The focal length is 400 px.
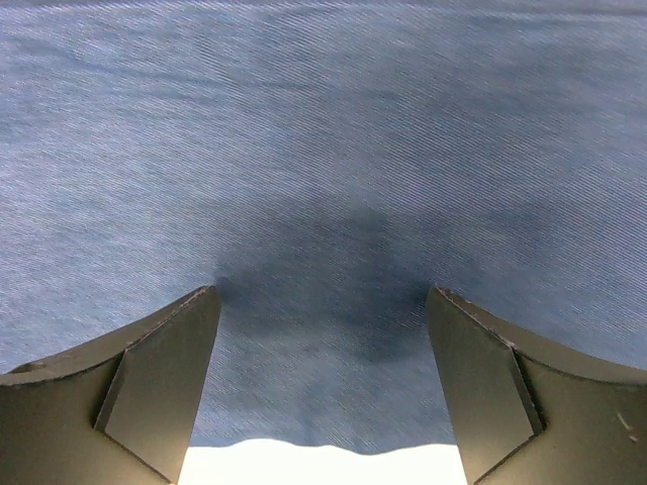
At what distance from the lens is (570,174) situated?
0.436 ft

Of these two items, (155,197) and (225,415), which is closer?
(155,197)

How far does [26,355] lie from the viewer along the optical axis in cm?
17.0

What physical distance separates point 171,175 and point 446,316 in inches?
4.09

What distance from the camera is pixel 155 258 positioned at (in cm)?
15.0

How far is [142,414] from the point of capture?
0.089m

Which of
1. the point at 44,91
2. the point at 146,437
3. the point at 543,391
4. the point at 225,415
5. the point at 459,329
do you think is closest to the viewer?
the point at 543,391

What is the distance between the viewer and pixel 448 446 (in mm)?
176

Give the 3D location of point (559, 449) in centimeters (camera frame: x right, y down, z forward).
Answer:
(3.9, 3.4, 6.5)

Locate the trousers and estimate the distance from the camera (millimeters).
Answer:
(324, 152), 135 millimeters

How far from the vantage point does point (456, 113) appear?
12.8 cm

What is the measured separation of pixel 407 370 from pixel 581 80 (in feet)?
0.393

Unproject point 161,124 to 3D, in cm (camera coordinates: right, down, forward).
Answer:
(-5.4, -3.9, 13.4)

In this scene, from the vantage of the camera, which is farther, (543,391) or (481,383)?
(481,383)

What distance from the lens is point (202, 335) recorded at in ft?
0.432

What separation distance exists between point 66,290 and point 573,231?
7.62 inches

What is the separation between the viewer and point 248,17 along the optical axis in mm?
122

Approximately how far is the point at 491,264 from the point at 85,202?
0.494 ft
